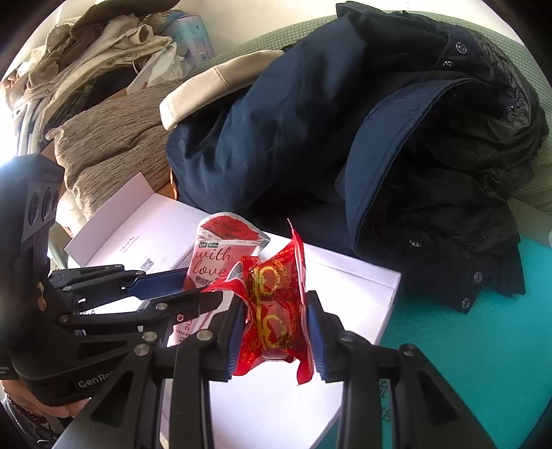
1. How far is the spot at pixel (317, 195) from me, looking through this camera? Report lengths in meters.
0.223
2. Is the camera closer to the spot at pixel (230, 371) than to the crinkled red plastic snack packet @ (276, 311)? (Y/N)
Y
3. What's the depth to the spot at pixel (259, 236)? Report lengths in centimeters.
18.2
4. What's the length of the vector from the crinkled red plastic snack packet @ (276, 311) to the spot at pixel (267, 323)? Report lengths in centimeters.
0.8
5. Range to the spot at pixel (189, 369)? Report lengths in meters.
0.056
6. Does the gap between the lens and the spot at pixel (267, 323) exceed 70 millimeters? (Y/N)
Y
